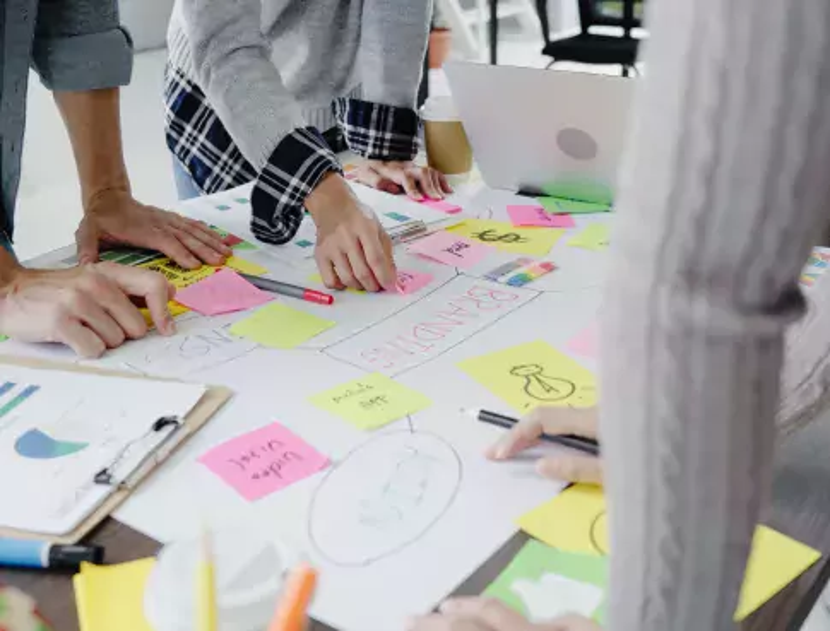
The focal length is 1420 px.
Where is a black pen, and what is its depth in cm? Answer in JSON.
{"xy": [548, 438], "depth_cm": 106.8}
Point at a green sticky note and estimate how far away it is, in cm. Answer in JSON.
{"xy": [553, 583], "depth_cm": 93.8}
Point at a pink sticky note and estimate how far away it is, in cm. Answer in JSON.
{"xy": [264, 460], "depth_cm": 106.3}
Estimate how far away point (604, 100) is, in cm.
152.4
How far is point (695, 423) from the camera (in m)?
0.71
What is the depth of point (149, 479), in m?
1.05
